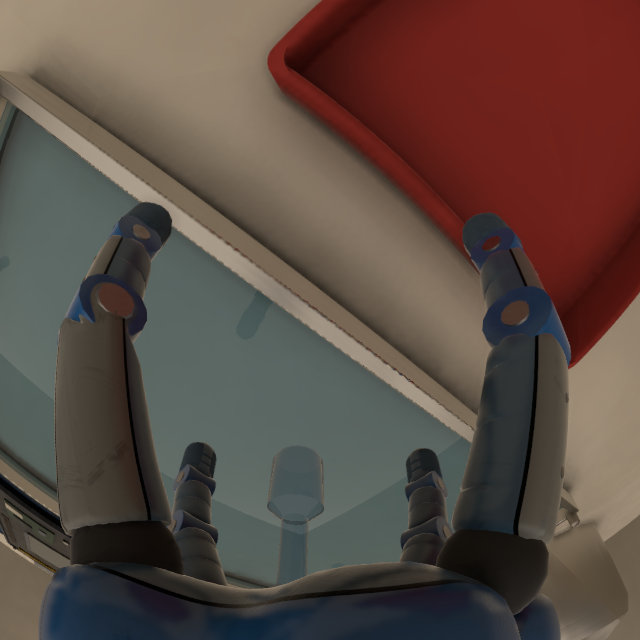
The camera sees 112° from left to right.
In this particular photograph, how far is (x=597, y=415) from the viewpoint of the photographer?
0.965 feet

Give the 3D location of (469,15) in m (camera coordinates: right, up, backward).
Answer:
(0.094, 0.192, -0.128)

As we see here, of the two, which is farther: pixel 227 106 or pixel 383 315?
pixel 383 315

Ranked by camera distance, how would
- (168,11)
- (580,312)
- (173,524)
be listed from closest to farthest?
(173,524)
(168,11)
(580,312)

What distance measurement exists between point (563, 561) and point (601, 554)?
0.348ft

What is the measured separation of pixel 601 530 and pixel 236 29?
1.21 m

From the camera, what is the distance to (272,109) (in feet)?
0.55

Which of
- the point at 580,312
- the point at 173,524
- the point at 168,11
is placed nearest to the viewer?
the point at 173,524

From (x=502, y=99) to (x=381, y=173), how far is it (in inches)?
3.95

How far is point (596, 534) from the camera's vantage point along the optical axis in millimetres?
446

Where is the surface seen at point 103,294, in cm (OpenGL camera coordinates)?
(-4.5, 0.5, -5.8)

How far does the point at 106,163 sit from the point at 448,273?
0.23 m

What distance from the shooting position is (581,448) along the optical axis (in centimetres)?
32.3

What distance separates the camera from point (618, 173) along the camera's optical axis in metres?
0.17

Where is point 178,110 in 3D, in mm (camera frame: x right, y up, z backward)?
(-88, 131, -163)

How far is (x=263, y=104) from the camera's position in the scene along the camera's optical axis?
6.48 inches

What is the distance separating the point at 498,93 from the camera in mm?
153

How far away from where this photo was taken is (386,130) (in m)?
0.17

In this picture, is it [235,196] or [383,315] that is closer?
[235,196]

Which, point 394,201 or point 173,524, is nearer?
point 173,524

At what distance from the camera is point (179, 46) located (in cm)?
14.2

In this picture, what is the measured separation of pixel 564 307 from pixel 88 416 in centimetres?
30.1

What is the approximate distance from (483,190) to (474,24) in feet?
0.38
